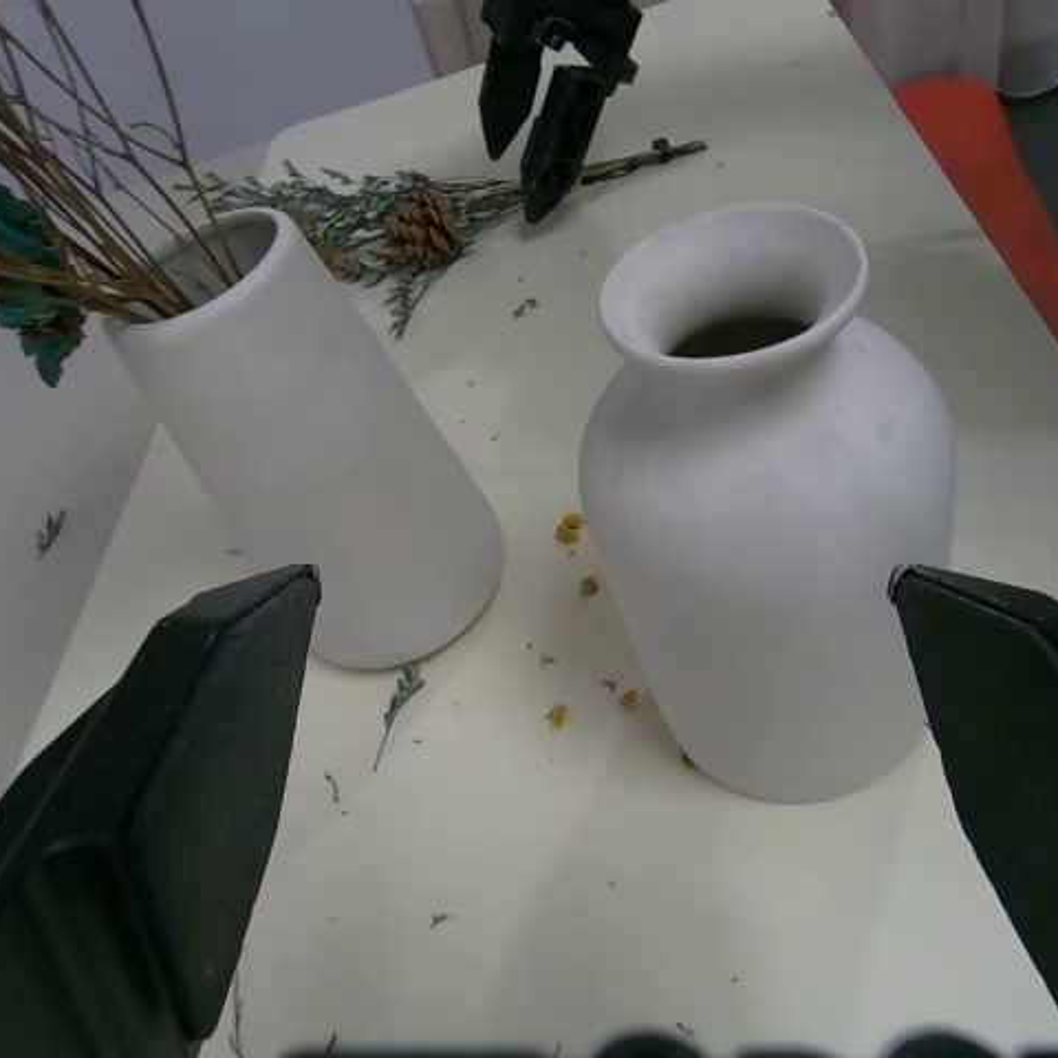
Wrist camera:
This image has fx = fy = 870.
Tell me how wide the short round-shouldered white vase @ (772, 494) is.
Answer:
About 7.1cm
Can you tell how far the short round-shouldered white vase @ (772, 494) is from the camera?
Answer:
About 15.1cm
